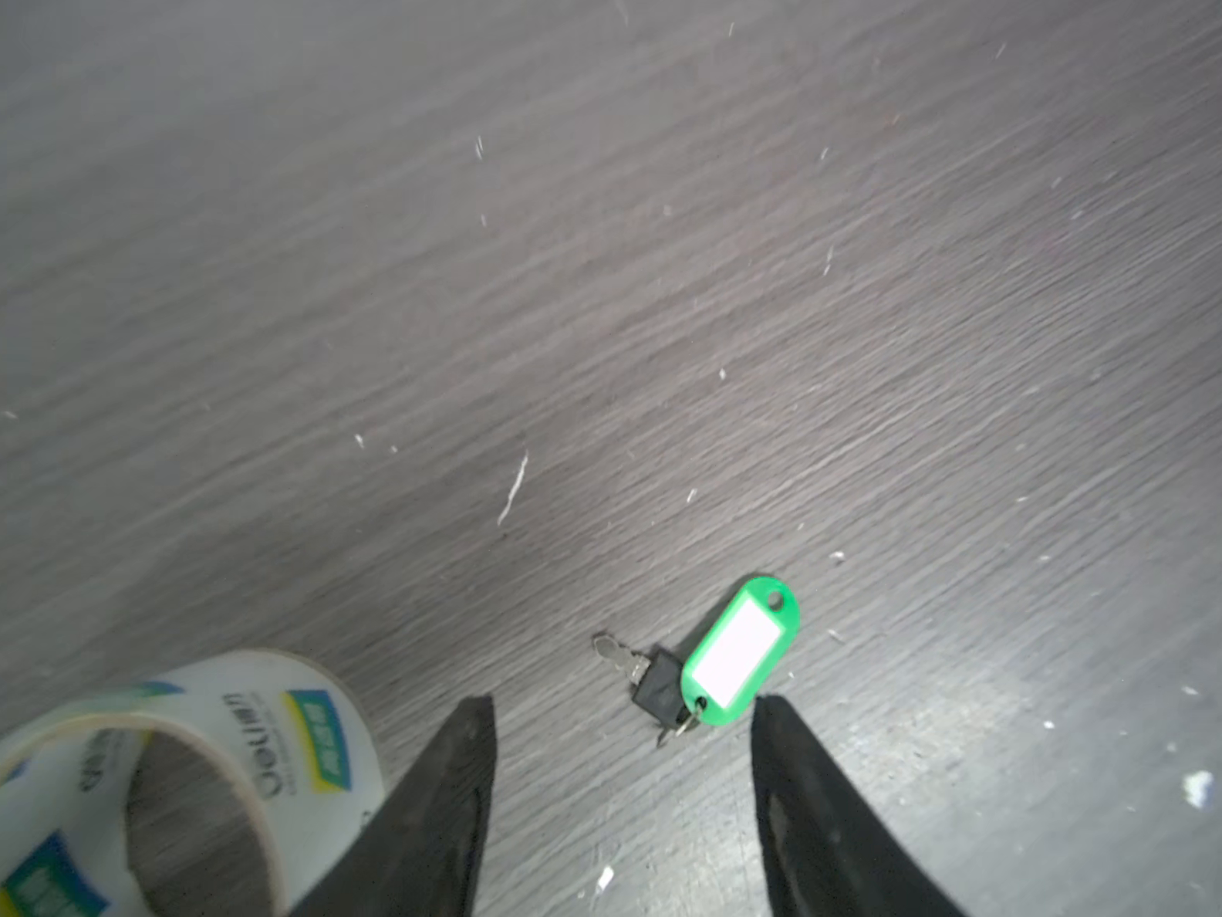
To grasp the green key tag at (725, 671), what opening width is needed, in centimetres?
From the image, the width of the green key tag at (725, 671) is estimated at 2.3 cm.

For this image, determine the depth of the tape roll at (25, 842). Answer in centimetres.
From the viewpoint of this photo, the tape roll at (25, 842) is 13.2 cm away.

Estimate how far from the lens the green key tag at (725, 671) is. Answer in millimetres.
The camera sees the green key tag at (725, 671) at a depth of 167 mm.

